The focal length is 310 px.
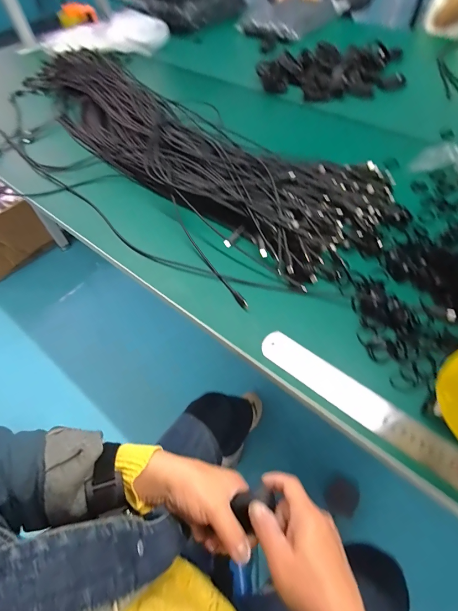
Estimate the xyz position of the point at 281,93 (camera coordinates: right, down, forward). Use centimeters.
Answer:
(13.8, -55.5, 82.0)

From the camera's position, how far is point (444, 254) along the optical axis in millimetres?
444

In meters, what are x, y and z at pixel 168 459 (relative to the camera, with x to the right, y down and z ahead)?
(-0.062, 0.158, 0.322)

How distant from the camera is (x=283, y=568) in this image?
254 mm

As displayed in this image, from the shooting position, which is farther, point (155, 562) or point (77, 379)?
point (77, 379)

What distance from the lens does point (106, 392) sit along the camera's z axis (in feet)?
5.841

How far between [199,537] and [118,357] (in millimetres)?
1607

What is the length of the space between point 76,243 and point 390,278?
155.2cm

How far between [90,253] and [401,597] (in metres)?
1.680

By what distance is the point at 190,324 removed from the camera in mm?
1793

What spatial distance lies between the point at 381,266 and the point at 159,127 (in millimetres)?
490

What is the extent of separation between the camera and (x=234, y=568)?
1.581 ft

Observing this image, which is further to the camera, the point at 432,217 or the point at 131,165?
the point at 131,165

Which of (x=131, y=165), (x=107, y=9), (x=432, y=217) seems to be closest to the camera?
(x=432, y=217)

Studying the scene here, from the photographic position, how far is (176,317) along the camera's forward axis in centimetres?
179.5

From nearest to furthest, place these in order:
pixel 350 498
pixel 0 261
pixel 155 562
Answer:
pixel 155 562 → pixel 350 498 → pixel 0 261

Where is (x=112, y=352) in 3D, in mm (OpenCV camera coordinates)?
(-664, 267, 1788)

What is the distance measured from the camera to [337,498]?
101.2cm

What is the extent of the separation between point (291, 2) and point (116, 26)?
66.3 centimetres

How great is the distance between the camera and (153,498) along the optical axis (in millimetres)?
315

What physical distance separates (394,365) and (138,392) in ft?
5.389

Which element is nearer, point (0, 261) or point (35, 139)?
point (35, 139)

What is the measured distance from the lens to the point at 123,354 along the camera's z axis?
5.908ft
